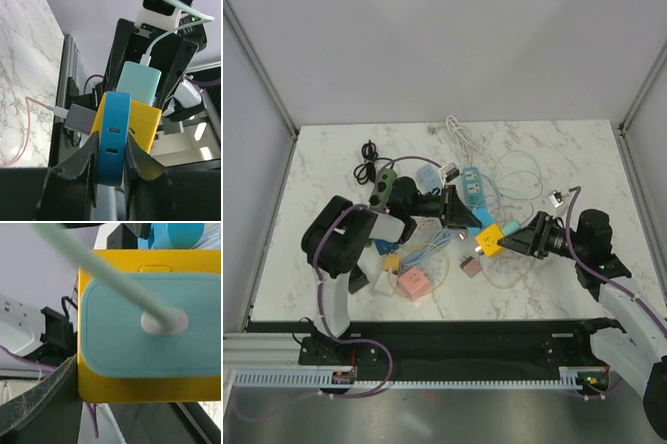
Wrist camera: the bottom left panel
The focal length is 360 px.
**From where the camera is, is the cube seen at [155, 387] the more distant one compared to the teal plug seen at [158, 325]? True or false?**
True.

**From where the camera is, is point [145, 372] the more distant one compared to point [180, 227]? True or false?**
False.

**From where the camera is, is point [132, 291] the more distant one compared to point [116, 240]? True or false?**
False.

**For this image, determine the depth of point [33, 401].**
Approximately 103 mm.

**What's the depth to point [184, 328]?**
Approximately 105 mm.

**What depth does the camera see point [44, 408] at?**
Approximately 99 mm.

